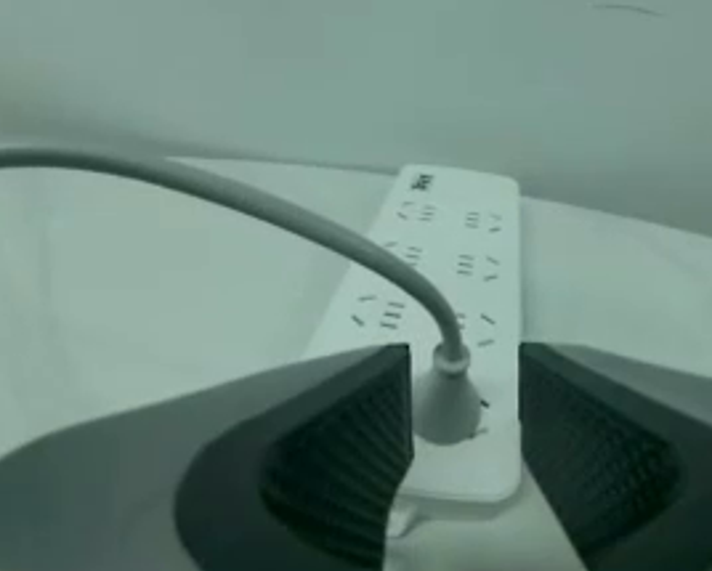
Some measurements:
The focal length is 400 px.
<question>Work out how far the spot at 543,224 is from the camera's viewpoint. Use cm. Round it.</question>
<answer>28 centimetres.</answer>
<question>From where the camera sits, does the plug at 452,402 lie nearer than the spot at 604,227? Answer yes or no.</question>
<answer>Yes.</answer>
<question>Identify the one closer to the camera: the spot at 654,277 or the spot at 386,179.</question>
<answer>The spot at 654,277.</answer>
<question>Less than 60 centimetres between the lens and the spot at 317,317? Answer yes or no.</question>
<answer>Yes.</answer>
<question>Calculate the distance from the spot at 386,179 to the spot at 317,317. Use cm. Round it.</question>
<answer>16 centimetres.</answer>
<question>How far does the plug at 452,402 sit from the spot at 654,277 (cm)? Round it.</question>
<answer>19 centimetres.</answer>
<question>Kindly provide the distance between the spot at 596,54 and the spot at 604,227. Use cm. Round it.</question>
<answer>14 centimetres.</answer>
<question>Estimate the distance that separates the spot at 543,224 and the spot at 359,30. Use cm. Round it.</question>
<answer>21 centimetres.</answer>
